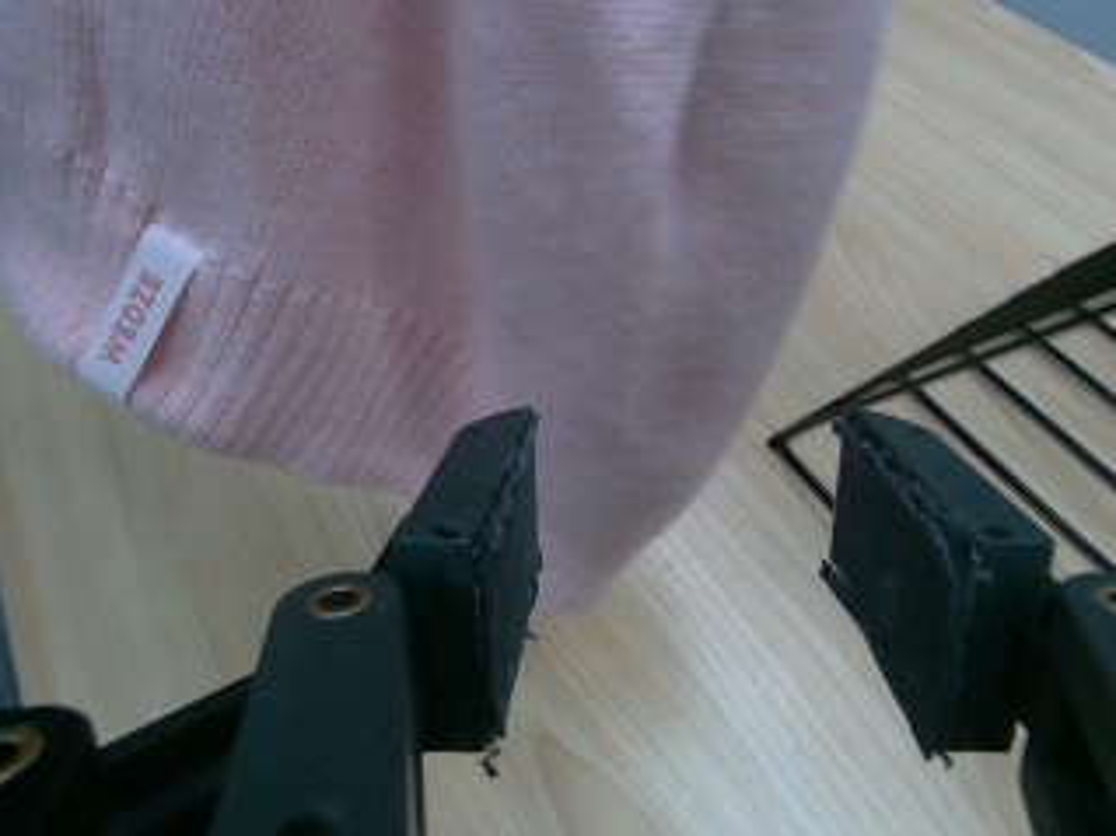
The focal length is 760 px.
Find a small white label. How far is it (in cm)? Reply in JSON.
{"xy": [166, 257], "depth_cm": 15.5}
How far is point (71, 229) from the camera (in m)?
0.155
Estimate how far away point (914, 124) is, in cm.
40.9
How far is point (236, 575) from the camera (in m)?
0.260
